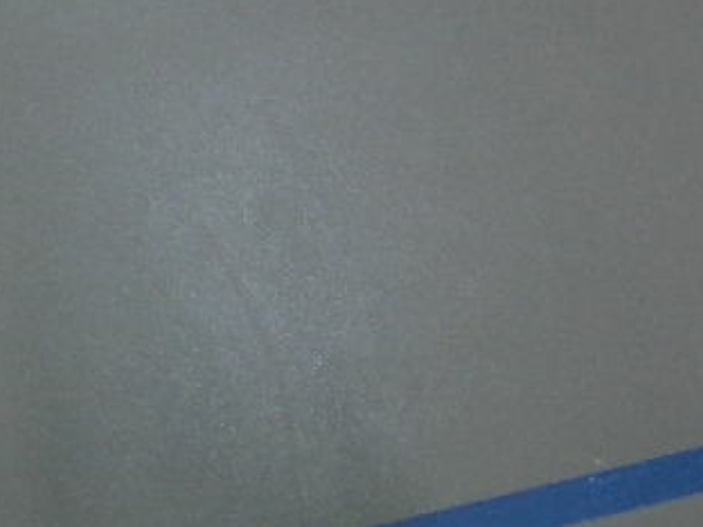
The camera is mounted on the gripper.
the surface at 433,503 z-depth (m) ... 0.231
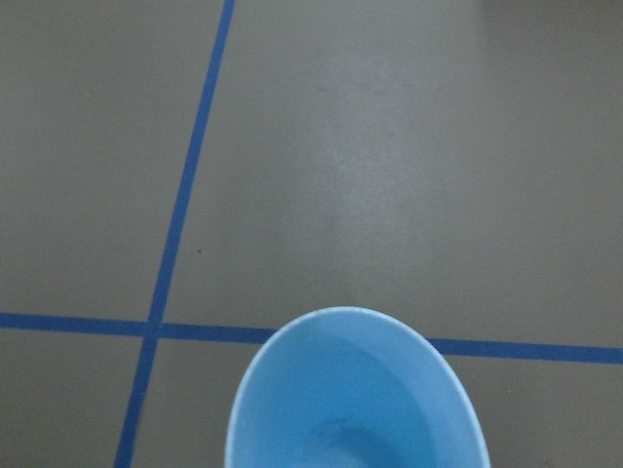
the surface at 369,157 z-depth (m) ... 0.351
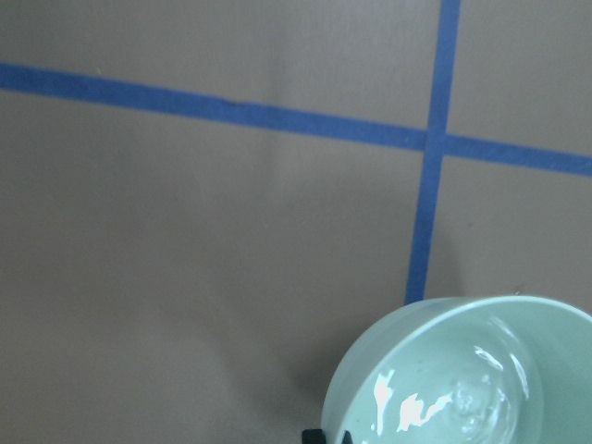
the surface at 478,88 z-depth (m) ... 0.202
